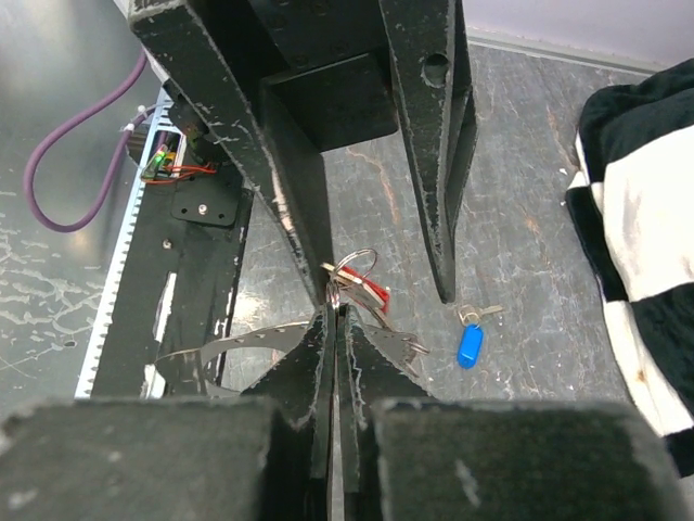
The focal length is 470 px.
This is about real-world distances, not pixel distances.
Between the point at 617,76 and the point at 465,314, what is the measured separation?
0.441m

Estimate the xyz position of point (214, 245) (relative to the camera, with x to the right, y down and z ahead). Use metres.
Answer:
(-0.142, -0.016, 0.502)

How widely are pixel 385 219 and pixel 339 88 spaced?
37.2cm

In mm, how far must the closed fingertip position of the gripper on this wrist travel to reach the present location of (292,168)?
57

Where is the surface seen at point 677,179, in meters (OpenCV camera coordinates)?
(0.334, -0.082, 0.473)

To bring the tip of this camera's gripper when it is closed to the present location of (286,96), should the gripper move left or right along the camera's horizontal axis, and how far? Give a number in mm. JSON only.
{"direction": "left", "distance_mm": 19}

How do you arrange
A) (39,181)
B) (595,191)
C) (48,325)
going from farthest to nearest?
(595,191), (39,181), (48,325)

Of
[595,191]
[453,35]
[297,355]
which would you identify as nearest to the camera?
[297,355]

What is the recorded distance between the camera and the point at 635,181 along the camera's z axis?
511 millimetres

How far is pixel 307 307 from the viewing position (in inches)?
19.54

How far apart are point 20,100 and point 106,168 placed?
13.3cm

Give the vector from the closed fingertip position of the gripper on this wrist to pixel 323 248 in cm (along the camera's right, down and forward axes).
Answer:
(-0.6, -2.2, 3.4)

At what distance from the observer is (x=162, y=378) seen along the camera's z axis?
45.1 cm

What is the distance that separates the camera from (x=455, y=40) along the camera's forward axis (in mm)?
146

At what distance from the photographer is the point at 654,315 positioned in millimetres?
495

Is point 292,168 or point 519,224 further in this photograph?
point 519,224

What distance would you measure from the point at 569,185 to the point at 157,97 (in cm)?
51.9

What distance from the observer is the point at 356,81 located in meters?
0.174

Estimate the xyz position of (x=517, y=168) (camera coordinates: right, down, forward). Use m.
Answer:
(0.216, -0.116, 0.594)

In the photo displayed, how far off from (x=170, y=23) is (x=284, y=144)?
5.4 cm

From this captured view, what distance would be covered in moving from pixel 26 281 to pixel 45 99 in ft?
0.717

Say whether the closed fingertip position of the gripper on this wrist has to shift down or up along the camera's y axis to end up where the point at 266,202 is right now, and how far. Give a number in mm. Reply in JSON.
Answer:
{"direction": "up", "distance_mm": 38}

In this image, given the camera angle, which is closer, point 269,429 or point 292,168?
point 269,429

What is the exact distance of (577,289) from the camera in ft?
1.802

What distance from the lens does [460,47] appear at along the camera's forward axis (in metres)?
0.153

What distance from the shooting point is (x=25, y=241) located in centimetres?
47.4

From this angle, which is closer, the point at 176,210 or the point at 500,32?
the point at 176,210
